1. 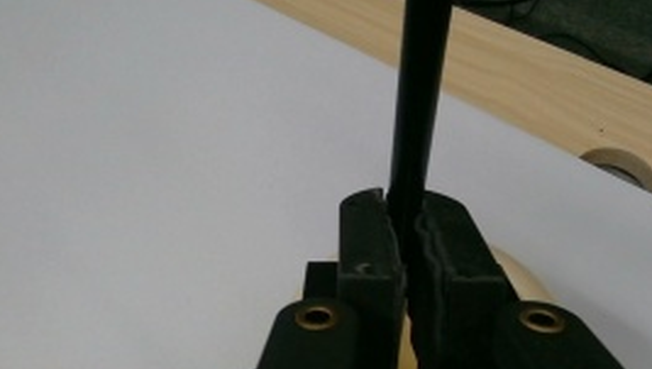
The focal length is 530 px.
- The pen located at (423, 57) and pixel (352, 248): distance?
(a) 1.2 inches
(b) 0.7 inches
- a
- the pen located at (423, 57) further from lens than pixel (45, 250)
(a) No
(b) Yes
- a
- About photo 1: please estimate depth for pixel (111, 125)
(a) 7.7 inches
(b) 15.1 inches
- b
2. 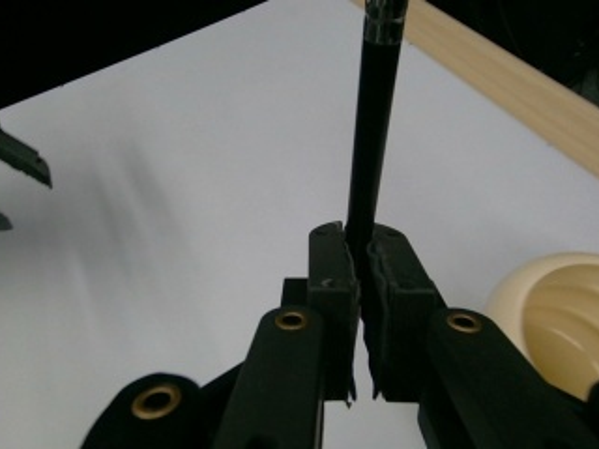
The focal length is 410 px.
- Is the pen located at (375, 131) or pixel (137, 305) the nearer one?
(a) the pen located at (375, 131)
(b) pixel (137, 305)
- a
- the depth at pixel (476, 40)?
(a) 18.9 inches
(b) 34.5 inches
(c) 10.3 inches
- a
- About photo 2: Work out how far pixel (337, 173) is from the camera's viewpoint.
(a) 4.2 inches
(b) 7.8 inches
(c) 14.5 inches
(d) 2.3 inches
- c
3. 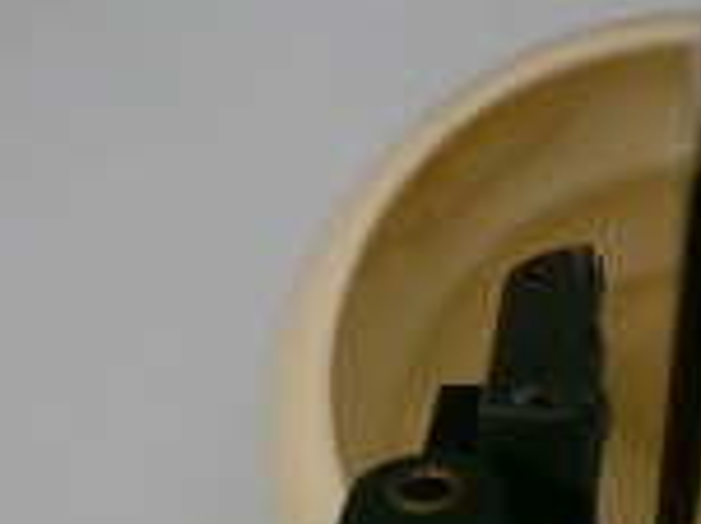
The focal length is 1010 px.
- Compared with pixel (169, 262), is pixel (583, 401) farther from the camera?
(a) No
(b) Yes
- a
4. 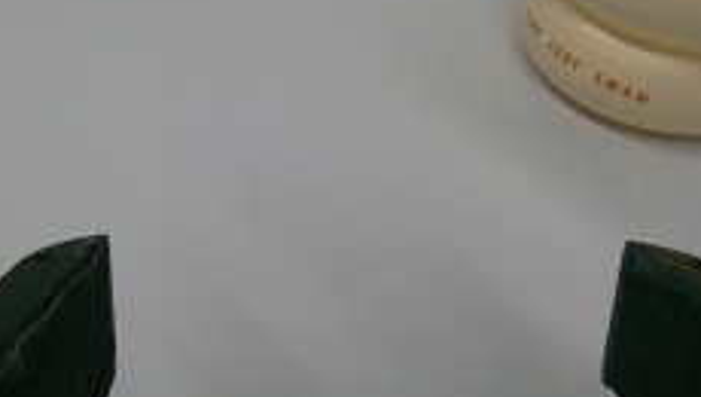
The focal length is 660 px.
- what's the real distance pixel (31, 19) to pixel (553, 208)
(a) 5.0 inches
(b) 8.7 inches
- b
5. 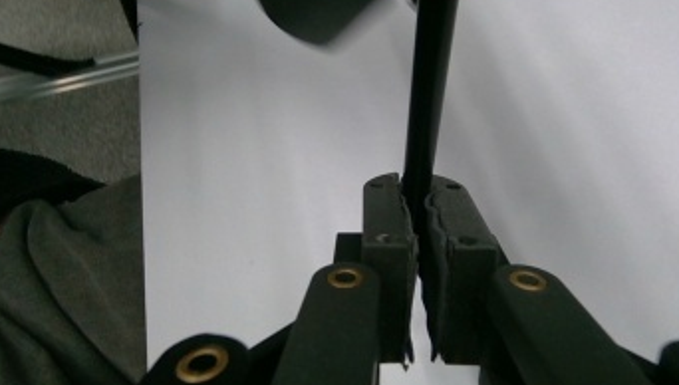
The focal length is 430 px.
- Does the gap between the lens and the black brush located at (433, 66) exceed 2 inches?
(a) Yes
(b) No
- a
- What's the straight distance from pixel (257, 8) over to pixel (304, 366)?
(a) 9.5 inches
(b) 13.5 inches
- a
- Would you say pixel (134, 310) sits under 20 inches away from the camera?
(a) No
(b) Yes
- b
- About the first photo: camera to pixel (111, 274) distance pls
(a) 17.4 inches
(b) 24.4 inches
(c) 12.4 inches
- c
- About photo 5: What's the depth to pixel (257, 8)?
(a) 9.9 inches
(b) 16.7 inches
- a
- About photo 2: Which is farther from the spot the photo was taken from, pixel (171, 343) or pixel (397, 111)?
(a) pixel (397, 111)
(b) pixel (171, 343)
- a
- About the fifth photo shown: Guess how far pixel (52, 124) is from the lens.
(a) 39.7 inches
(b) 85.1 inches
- a
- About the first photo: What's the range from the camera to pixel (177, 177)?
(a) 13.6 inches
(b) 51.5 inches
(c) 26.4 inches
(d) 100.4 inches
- a
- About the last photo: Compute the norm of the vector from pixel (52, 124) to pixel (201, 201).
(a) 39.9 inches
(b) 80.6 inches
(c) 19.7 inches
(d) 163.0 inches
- a
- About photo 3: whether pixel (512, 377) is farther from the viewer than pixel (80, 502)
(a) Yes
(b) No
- b
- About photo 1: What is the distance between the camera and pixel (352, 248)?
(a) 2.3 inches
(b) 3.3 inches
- b
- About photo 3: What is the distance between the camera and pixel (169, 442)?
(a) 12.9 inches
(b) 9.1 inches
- b
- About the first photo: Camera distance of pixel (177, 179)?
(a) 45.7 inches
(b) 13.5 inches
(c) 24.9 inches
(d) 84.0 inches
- b
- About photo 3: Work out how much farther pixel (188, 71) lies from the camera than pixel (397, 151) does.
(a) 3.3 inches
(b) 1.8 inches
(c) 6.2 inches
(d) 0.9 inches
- c
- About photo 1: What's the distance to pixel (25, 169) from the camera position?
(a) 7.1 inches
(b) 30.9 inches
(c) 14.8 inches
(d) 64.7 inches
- c
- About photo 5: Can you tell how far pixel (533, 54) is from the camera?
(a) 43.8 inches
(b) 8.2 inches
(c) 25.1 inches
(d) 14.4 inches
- b
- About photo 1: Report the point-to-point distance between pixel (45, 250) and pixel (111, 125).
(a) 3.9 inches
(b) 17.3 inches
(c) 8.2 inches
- a
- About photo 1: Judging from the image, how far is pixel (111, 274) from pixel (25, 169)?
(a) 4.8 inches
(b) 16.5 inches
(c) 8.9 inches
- a
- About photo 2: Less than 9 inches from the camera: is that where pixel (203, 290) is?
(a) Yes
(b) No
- b
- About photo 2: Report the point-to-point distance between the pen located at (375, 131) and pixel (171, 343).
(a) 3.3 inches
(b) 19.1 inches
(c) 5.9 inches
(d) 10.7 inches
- d
